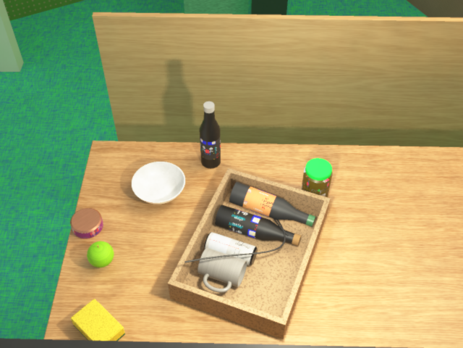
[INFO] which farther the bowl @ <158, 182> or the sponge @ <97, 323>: the bowl
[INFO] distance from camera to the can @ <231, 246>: 5.0 feet
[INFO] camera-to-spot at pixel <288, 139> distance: 7.4 feet
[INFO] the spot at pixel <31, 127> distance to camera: 10.3 feet
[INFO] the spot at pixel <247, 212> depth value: 5.2 feet
